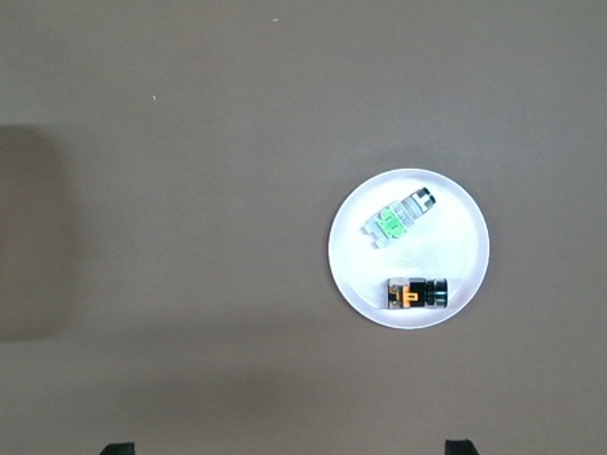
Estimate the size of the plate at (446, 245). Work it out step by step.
Physical span ~ 18.4 cm
Opposite edges: (408, 169), (408, 328)
Span in the image = 328 - 169 = 159 px
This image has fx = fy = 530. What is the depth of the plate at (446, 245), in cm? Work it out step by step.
Distance = focal length * physical span / span in the image = 530 * 18.4 / 159 = 61.3 cm
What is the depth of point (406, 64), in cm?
60.4
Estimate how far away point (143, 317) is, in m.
0.626
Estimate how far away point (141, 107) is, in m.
0.611
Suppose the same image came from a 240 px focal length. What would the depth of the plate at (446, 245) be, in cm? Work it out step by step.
Distance = focal length * physical span / span in the image = 240 * 18.4 / 159 = 27.8 cm
